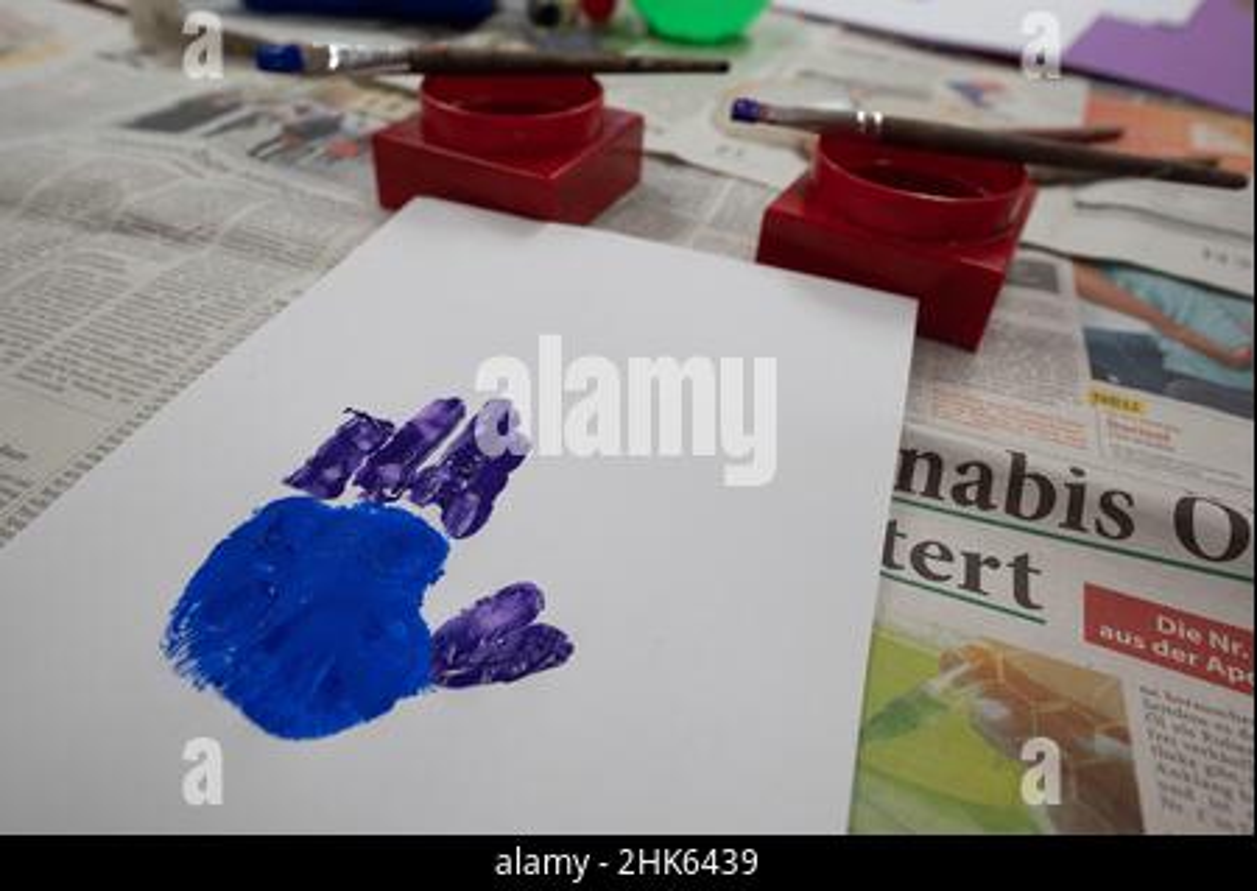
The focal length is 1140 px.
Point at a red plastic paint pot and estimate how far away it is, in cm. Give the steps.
Position in the image: (512, 146)
Opposite edges: (372, 143), (641, 149)
Apparent span = √((641 − 372)² + (149 − 143)²) = 269 px
Physical span ≈ 11.7 cm
Distance = focal length × physical span ÷ apparent span = 1140 × 11.7 ÷ 269 = 49.6 cm
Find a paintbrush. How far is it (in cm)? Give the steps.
Position in the image: (470, 60)
Opposite edges: (258, 60), (727, 65)
Apparent span = √((727 − 258)² + (65 − 60)²) = 469 px
Physical span ≈ 19.9 cm
Distance = focal length × physical span ÷ apparent span = 1140 × 19.9 ÷ 469 = 48.4 cm
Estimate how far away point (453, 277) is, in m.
0.46
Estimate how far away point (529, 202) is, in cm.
48.8
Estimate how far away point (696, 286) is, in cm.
46.5
